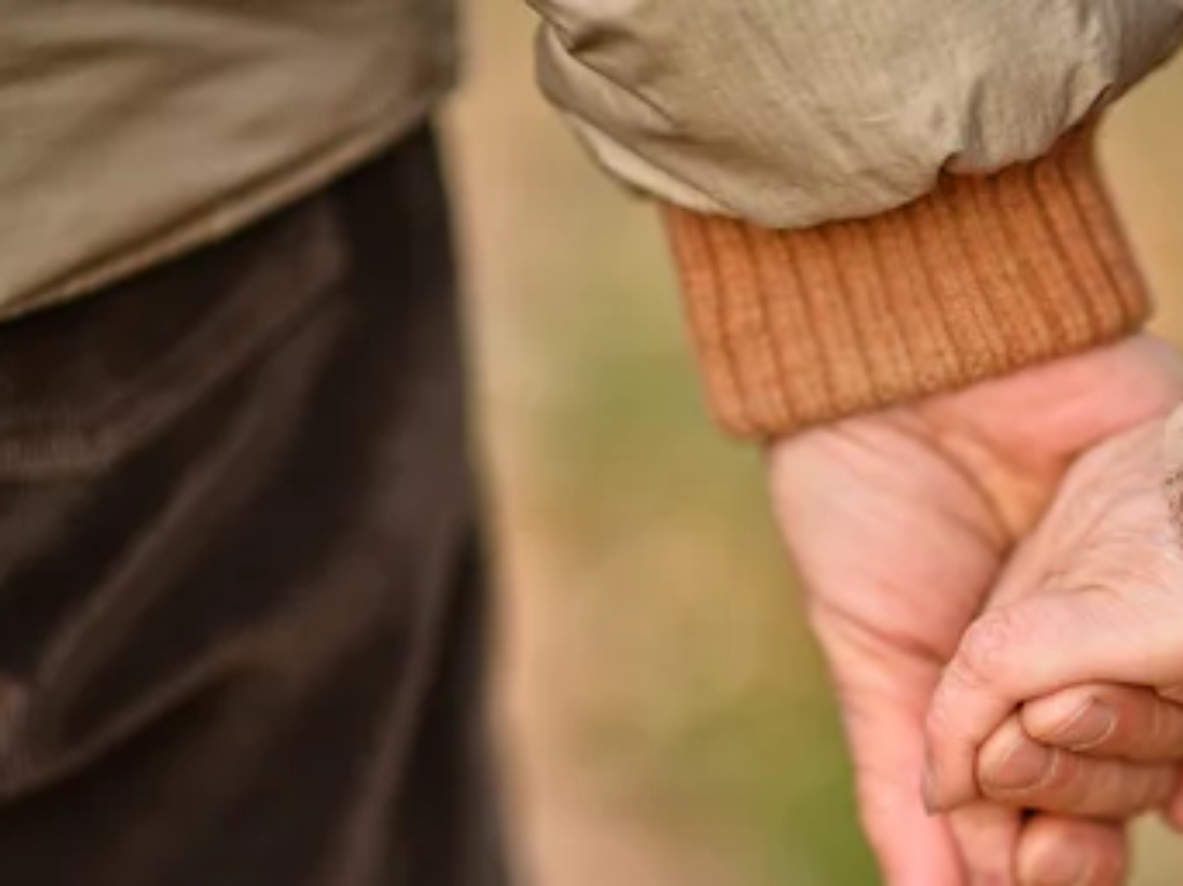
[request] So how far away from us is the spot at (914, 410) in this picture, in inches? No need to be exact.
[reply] 34 inches
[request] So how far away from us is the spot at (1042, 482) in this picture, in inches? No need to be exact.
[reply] 34 inches
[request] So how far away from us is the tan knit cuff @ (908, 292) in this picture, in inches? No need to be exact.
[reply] 33 inches
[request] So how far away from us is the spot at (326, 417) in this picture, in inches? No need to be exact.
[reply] 33 inches
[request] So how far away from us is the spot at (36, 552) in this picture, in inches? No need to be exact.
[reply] 30 inches
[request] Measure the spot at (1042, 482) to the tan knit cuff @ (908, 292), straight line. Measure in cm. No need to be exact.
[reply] 6 centimetres
